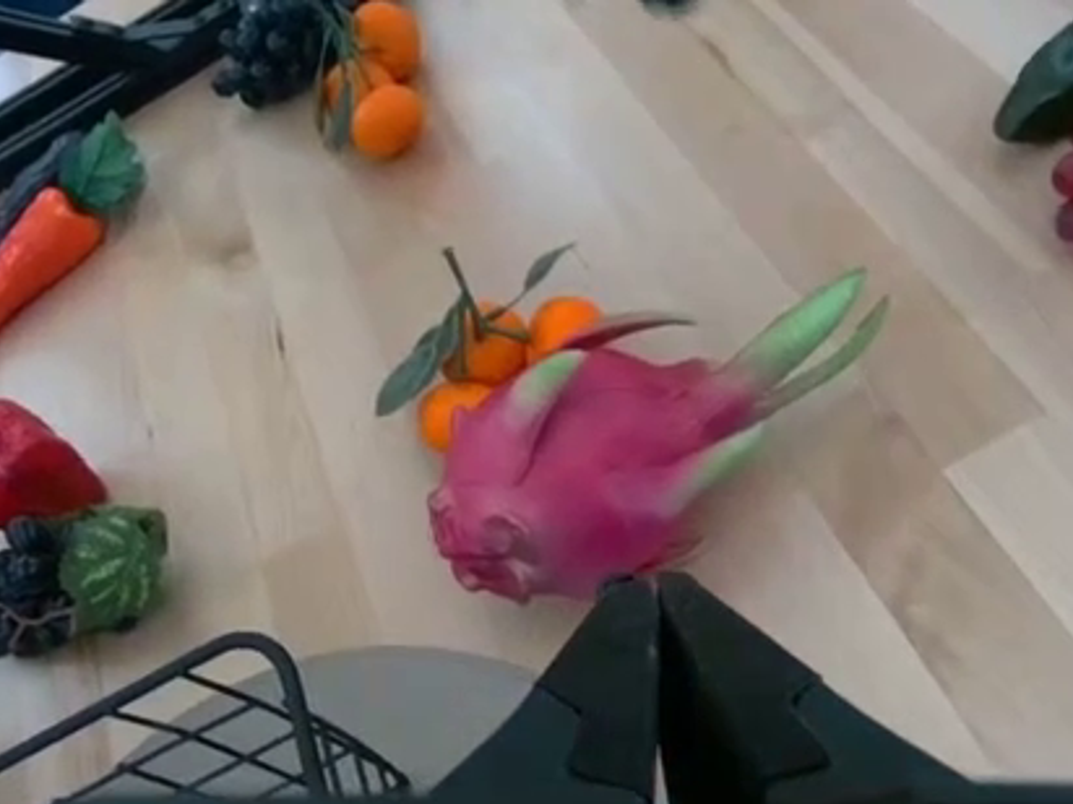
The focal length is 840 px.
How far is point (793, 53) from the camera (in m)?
0.444
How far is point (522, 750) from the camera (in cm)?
6.0
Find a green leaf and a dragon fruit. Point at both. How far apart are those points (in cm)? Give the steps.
Green leaf: at (100, 173), depth ≈ 53.1 cm
Dragon fruit: at (600, 443), depth ≈ 29.2 cm
Gap across the image ≈ 36.0 cm
Depth gap = 53.1 - 29.2 = 23.9 cm
Distance = sqrt(gap across the image^2 + depth gap^2) = sqrt(36.0^2 + 23.9^2) = 43.2 cm
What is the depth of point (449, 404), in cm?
37.1
